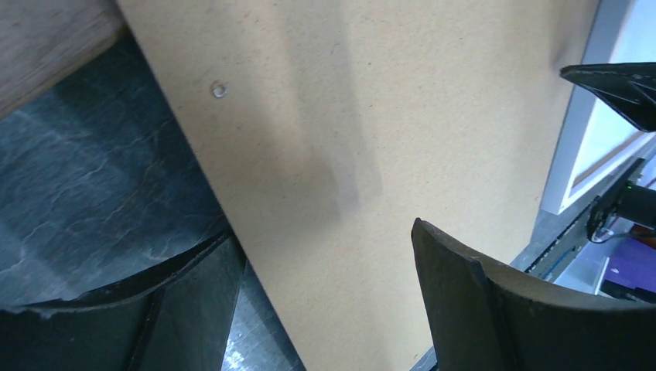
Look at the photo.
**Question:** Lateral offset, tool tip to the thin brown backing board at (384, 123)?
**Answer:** right 1in

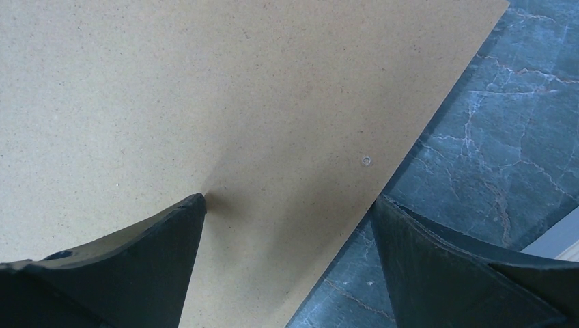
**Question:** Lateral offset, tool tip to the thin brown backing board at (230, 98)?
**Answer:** left 1in

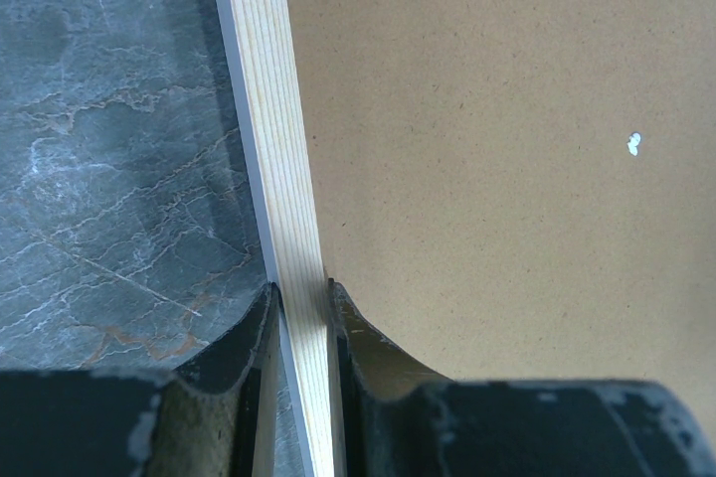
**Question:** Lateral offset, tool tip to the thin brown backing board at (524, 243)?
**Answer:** right 4in

